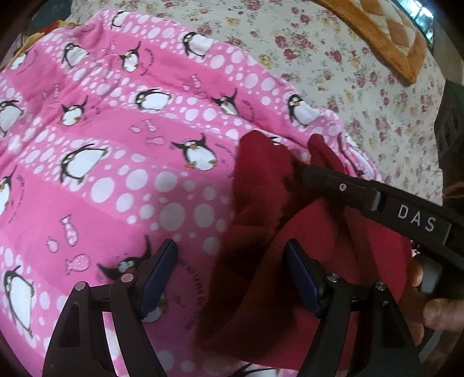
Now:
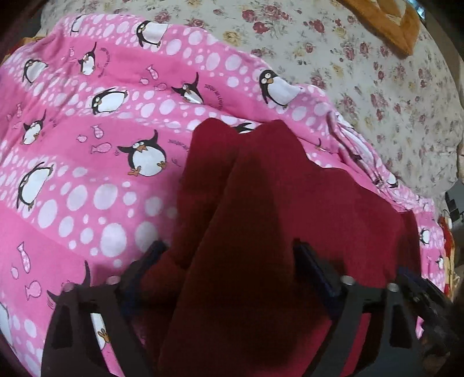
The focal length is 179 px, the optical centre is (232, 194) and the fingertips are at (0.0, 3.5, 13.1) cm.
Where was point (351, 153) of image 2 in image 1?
[355, 169]
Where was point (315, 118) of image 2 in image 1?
[329, 137]
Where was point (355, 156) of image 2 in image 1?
[358, 171]
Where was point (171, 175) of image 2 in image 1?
[221, 171]
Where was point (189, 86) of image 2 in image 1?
[227, 98]
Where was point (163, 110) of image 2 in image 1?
[206, 117]
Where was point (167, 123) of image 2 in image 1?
[209, 128]
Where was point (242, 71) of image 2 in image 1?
[275, 92]
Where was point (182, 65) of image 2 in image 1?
[223, 79]
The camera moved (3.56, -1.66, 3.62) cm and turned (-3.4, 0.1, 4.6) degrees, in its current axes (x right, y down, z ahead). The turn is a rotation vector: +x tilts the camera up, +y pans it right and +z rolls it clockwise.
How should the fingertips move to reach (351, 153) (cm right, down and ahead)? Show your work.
Same point in image 1: (355, 169)
Lens distortion: too large to triangulate
Depth by eye ≈ 23.0 cm
Right of the camera ≈ 18.7 cm
Down from the camera ≈ -6.4 cm
Offset = (right, down, depth) - fingertips = (18.7, -6.4, 23.0) - (0.0, 3.5, 13.1) = (18.7, -9.9, 9.9) cm
If I closed now, would that point be between the fingertips? no
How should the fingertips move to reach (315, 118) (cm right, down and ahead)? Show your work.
Same point in image 1: (329, 137)
Lens distortion: too large to triangulate
Depth by eye ≈ 20.5 cm
Right of the camera ≈ 11.2 cm
Down from the camera ≈ -10.2 cm
Offset = (right, down, depth) - fingertips = (11.2, -10.2, 20.5) - (0.0, 3.5, 13.1) = (11.2, -13.7, 7.4) cm
If I closed now, would that point be between the fingertips? no
